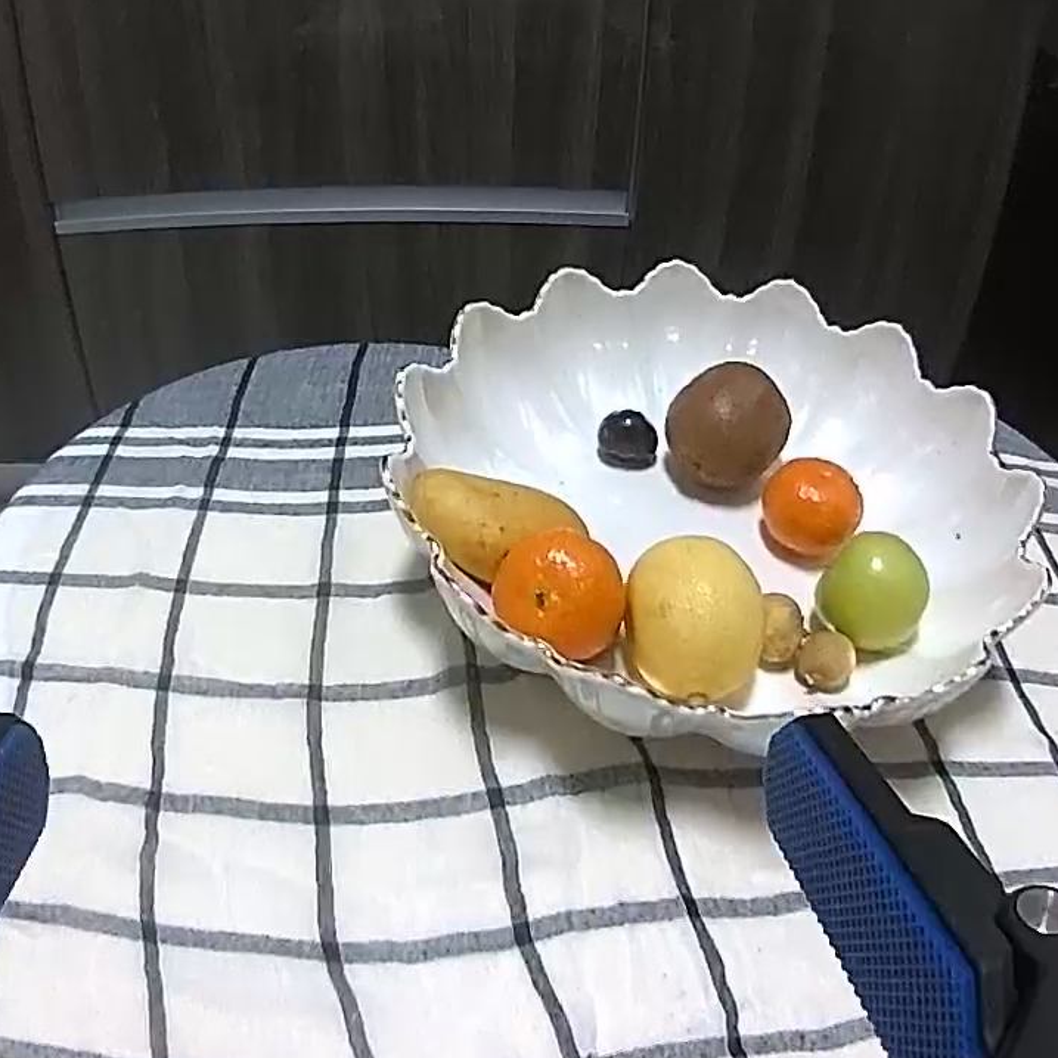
As a diptych made by cutting this image in two, which panel shows the lemon, left or right?
Answer:
right
Suppose a robot drags the lemon a little to the left. Relative to the image, is that away from the centre or toward the centre?
Answer:
toward the centre
To bring the large orange mandarin at (x=559, y=593) horizontally closer to the small brown round fruit at (x=731, y=419), is moving it rightward in the image the wrong way?
Answer:
no
From the camera's viewpoint, on which side of the large orange mandarin at (x=559, y=593) is the small brown round fruit at (x=731, y=419) not located: right or left?
Answer:
left
